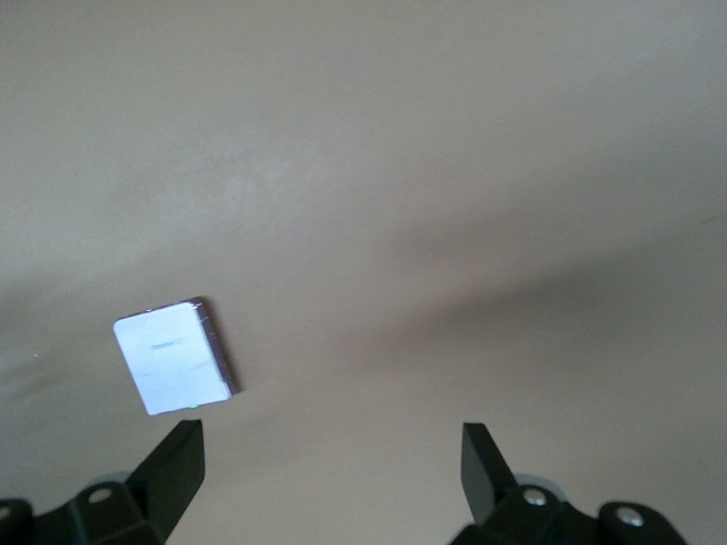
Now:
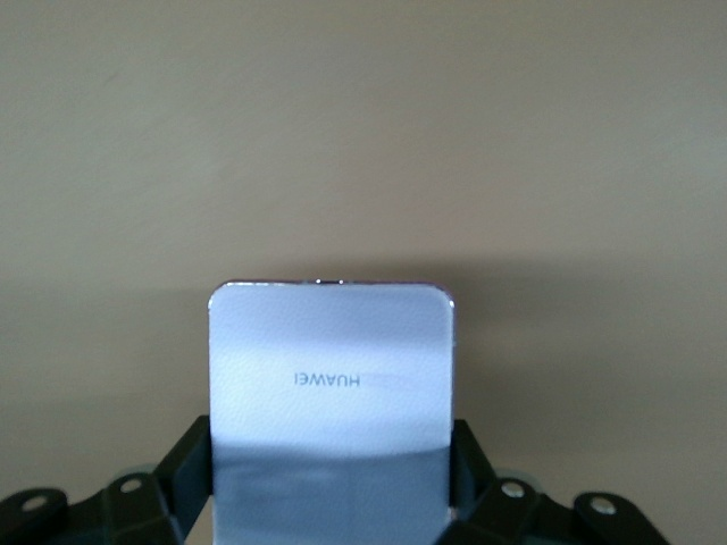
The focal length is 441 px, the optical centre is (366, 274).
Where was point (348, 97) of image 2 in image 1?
[193, 134]
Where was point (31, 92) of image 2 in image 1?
[46, 201]
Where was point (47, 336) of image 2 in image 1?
[104, 322]
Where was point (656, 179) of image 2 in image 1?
[394, 100]
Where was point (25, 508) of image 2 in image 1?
on the gripper
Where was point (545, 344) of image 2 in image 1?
[368, 230]
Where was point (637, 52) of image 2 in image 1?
[347, 27]
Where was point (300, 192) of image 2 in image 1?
[191, 197]
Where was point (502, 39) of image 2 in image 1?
[262, 60]
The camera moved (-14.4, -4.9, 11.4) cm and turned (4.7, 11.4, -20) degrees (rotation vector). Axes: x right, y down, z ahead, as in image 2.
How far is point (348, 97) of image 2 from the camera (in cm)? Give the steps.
Match in image 1: (193, 134)
Lens distortion: small
With the camera's turn undone = (193, 134) rotated by (-4.7, -11.4, 20) degrees = (149, 92)
Disparity in x = 149 - 348 = -199 px
Pixels from centre = 149 - 366 = -217 px
Depth = (focal length · move right - pixels from centre · move ahead) / disparity = (441 · (-14.4) - (-217) · 11.4) / (-199) = (-6350.4 - (-2473.8)) / (-199) = -3876.6 / (-199) = 19.5 cm
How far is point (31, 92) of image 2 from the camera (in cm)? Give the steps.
Match in image 1: (46, 201)
Lens distortion: small
With the camera's turn undone = (46, 201) rotated by (-4.7, -11.4, 20) degrees = (-52, 90)
Disparity in x = -52 - 31 = -83 px
Pixels from centre = -52 - 366 = -418 px
Depth = (focal length · move right - pixels from centre · move ahead) / disparity = (441 · (-14.4) - (-418) · 11.4) / (-83) = (-6350.4 - (-4765.2)) / (-83) = -1585.2 / (-83) = 19.1 cm
